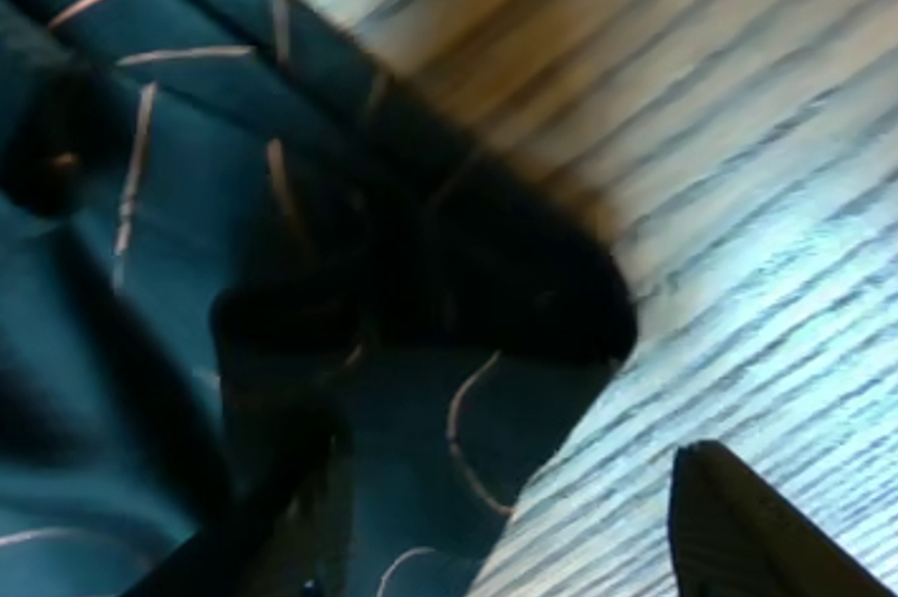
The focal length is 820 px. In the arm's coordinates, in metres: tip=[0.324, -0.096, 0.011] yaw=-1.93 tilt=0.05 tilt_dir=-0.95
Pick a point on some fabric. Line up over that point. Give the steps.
Fabric: at (147, 302)
Spot straight below the gripper: (504, 388)
Error right in the image: about -0.046 m
Error up in the image: about 0.013 m
Image right, in the arm's axes = (cos(yaw), sin(yaw)) = (cos(-1.93), sin(-1.93)) = (-0.352, -0.936)
Image up, in the arm's axes = (-sin(yaw), cos(yaw)) = (0.936, -0.352)
Move = error right * image right + error up * image up = -0.046 * (-0.352, -0.936) + 0.013 * (0.936, -0.352) = (0.028, 0.038) m
Target = tip + move = (0.324, -0.096) + (0.028, 0.038) = (0.352, -0.058) m
Distance to move = sqrt(0.028^2 + 0.038^2) = 0.047 m
Lined up already (within 0.02 m)? 0.047 >= 0.02, so no
